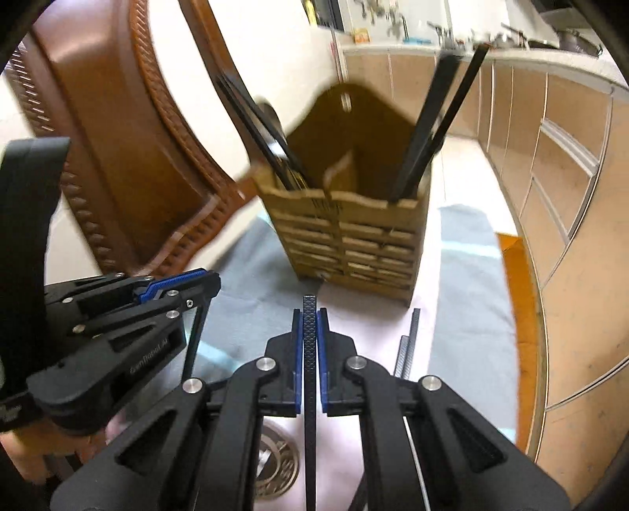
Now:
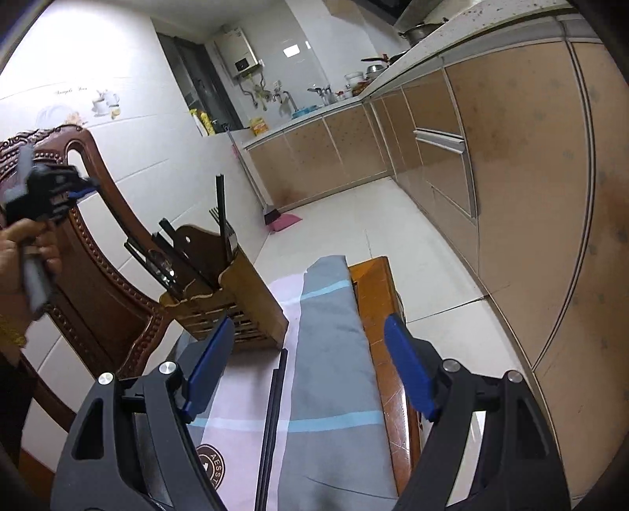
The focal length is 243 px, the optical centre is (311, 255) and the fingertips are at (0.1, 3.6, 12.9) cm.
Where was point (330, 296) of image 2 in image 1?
[482, 262]
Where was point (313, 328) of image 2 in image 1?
[460, 296]
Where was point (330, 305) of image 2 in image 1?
[483, 274]
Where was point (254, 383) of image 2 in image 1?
[367, 343]
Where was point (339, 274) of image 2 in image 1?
[487, 236]
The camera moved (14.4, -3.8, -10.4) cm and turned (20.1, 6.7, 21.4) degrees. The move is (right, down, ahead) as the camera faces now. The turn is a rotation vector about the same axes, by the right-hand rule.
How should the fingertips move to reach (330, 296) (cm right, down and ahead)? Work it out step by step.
Same point in image 1: (482, 262)
Lens distortion: too large to triangulate
Estimated depth ≈ 35.0 cm
Right of the camera ≈ 2.8 cm
Down from the camera ≈ 6.1 cm
From the fingertips = (right, down, depth) - fingertips = (2.8, 6.1, 35.0) - (0.1, 3.6, 12.9) = (2.7, 2.5, 22.1) cm
Is that point where the fingertips would close? no
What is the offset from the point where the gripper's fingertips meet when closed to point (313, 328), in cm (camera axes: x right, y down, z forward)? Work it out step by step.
Same point in image 1: (460, 296)
Lens distortion: too large to triangulate
Estimated depth ≈ 31.6 cm
Right of the camera ≈ 0.3 cm
Down from the camera ≈ 9.8 cm
From the fingertips = (right, down, depth) - fingertips = (0.3, 9.8, 31.6) - (0.1, 3.6, 12.9) = (0.2, 6.2, 18.7) cm
Is that point where the fingertips would close? no
